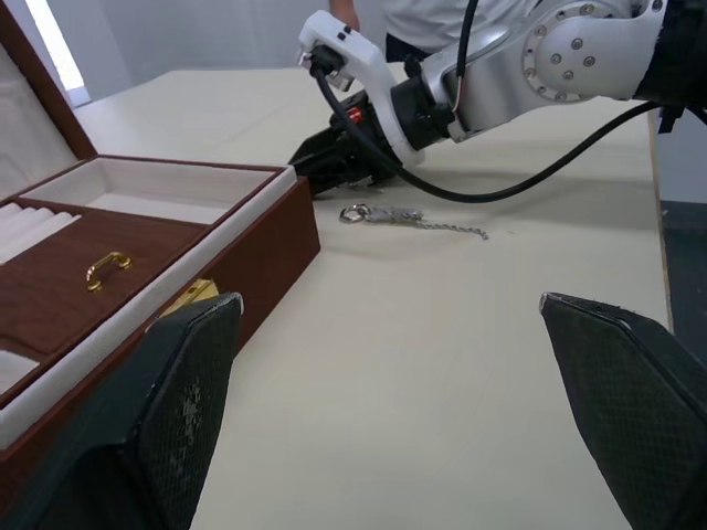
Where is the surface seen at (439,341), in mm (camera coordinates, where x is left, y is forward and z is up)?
(-38, 197, -35)

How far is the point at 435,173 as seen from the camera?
33.7 cm

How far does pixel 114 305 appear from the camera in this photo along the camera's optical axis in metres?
0.157

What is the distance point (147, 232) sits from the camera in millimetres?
204

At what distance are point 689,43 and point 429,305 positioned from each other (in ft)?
0.615

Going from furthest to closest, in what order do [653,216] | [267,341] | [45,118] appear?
[45,118], [653,216], [267,341]

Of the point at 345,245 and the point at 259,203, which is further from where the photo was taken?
the point at 345,245

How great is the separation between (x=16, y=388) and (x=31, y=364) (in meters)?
0.012

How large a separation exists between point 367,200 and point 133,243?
0.167m

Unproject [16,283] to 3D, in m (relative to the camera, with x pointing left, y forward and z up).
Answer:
(0.146, 0.185, -0.008)

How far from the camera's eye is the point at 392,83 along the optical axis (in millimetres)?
279

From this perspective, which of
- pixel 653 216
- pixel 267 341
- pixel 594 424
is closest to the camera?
pixel 594 424

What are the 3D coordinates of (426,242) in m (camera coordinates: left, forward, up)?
(-0.043, 0.264, 0.013)

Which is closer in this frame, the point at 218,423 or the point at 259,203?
the point at 218,423

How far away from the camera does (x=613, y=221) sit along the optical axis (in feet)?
0.831

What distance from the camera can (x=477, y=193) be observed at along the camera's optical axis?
303 millimetres

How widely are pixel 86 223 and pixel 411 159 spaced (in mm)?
197

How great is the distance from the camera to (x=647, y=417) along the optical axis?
0.217 ft

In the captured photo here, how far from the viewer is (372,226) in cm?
28.7

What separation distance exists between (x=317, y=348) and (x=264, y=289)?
44 millimetres

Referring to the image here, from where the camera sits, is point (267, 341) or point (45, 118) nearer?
point (267, 341)

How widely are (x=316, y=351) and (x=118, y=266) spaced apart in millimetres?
93

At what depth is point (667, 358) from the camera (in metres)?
0.065
